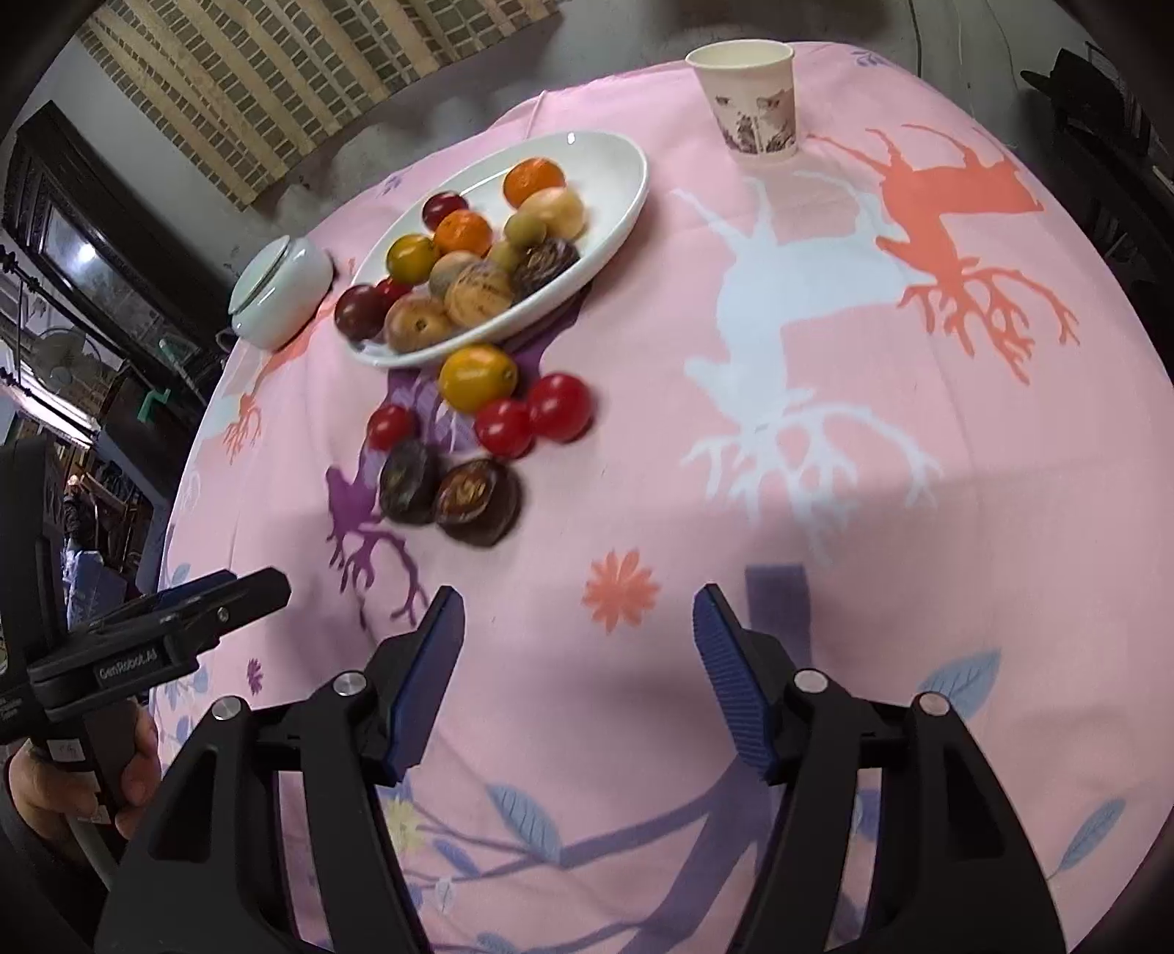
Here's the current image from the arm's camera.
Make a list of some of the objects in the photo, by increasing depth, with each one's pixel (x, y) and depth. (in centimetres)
- dark brown fruit: [478, 501]; 19.8 cm
- red cherry tomato: [560, 405]; 19.9 cm
- red cherry tomato: [502, 427]; 20.7 cm
- dark brown fruit: [409, 481]; 21.5 cm
- yellow tomato: [472, 377]; 21.5 cm
- dark brown fruit: [547, 260]; 22.2 cm
- green olive: [524, 231]; 23.8 cm
- red cherry tomato: [389, 425]; 24.2 cm
- green olive: [504, 254]; 25.0 cm
- dark brown fruit: [361, 311]; 26.2 cm
- yellow tomato: [410, 260]; 26.5 cm
- orange tangerine: [532, 175]; 26.6 cm
- white oval plate: [609, 171]; 27.7 cm
- orange tangerine: [464, 230]; 27.8 cm
- red cherry tomato: [439, 206]; 31.0 cm
- white ceramic pot: [285, 285]; 36.3 cm

